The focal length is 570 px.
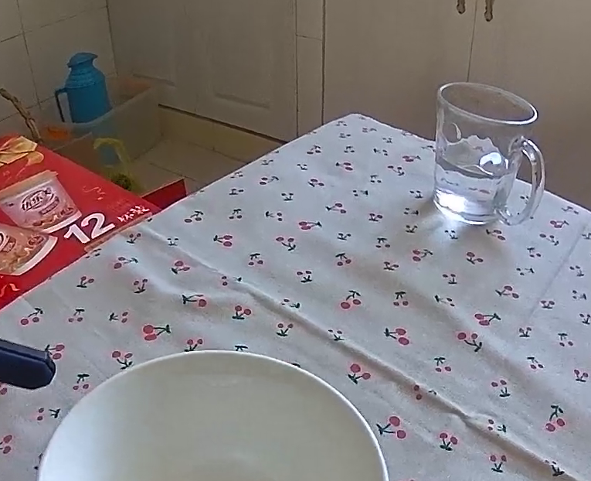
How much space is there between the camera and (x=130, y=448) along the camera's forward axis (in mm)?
176

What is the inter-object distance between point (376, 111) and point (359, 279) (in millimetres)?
1044

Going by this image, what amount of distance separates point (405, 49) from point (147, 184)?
32.27 inches

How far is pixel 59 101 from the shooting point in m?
1.599

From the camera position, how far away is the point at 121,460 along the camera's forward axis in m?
0.172

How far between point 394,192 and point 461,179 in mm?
67

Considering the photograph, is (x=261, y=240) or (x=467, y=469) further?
(x=261, y=240)

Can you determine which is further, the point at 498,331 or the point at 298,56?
the point at 298,56

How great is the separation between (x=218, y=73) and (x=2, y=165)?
111.6cm

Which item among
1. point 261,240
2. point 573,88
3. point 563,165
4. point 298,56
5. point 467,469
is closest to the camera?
point 467,469

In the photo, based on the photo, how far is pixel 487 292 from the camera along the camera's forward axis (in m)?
0.387

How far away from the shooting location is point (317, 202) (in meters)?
0.471

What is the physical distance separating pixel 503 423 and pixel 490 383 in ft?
0.098

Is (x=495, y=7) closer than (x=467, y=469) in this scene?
No

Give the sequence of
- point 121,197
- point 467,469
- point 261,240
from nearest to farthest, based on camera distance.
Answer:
point 467,469 < point 261,240 < point 121,197

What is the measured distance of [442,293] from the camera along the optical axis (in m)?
0.382

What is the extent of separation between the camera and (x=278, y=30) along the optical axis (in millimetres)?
1426

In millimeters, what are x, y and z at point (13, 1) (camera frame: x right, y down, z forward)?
(-809, -763, 1487)

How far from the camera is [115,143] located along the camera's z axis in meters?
1.415

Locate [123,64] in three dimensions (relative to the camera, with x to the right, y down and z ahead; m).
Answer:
(-0.571, -0.628, 1.874)

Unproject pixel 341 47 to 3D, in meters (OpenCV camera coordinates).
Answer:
(0.114, -0.469, 1.336)

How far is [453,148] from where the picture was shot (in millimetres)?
432
